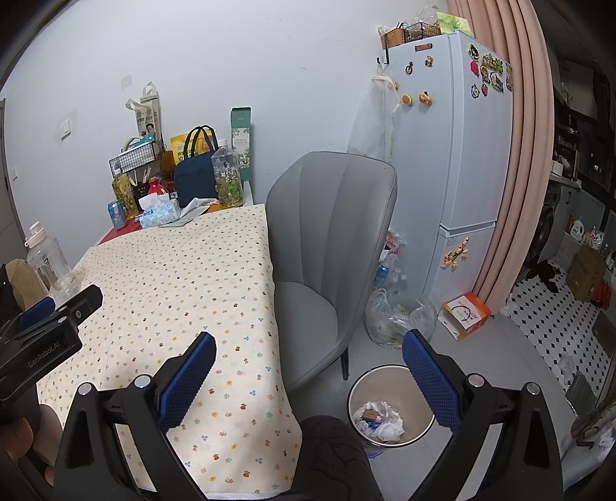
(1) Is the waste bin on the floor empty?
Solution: No, it isn't.
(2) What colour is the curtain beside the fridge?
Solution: Pinkish brown
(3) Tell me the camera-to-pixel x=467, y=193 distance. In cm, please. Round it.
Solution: 78
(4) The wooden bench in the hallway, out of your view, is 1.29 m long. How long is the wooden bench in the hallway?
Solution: 1.29 m
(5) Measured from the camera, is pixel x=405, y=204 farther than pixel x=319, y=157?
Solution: yes
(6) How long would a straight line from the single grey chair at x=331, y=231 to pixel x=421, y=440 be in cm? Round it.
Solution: 90
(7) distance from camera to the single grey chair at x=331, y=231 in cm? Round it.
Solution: 71
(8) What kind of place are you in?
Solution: You are in a home dining area with a kitchen space off to the right.
